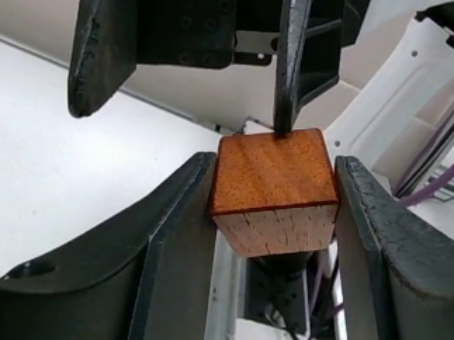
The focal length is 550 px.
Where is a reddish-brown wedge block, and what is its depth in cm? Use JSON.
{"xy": [274, 201], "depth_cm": 12.4}
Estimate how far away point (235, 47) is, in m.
0.228
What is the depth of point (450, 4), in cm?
52.5
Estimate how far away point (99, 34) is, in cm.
16.6
